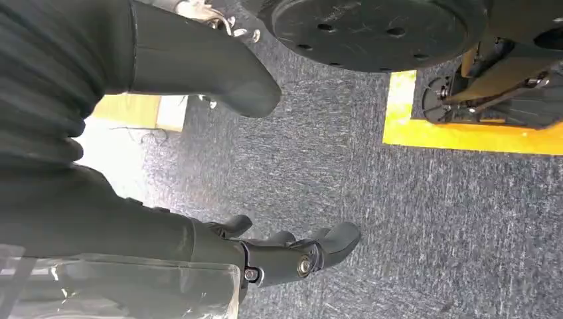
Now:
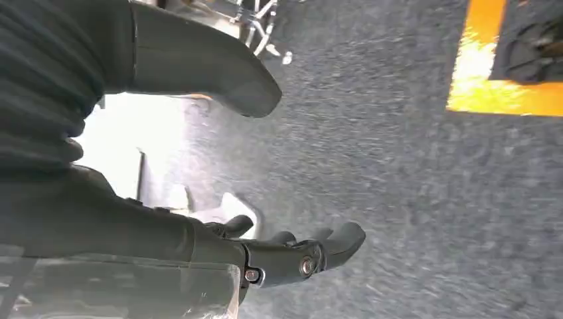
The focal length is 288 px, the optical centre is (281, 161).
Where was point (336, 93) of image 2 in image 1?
[288, 126]
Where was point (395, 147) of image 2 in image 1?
[342, 175]
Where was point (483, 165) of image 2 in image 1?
[412, 189]
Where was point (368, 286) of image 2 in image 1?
[326, 304]
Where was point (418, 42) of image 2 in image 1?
[356, 85]
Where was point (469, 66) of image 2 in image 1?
[396, 107]
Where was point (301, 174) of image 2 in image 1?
[260, 201]
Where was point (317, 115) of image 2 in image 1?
[272, 146]
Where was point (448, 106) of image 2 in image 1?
[383, 140]
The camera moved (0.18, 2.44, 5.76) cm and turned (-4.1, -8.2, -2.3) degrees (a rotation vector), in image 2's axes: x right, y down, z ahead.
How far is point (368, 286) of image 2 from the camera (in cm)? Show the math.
Match in image 1: (326, 304)
Lens distortion: small
Corrected for the turn = (326, 304) rotated by (4.1, 8.2, 2.3) degrees = (362, 286)
Shift in x = 362 - 368 = -6 px, too small to triangulate
Depth by eye ≈ 67.2 cm
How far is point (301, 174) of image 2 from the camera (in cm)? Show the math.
Match in image 1: (260, 201)
Lens distortion: small
Corrected for the turn = (260, 201) rotated by (4.1, 8.2, 2.3) degrees = (300, 180)
Shift in y = 180 - 174 = 6 px, too small to triangulate
Depth by eye ≈ 88.0 cm
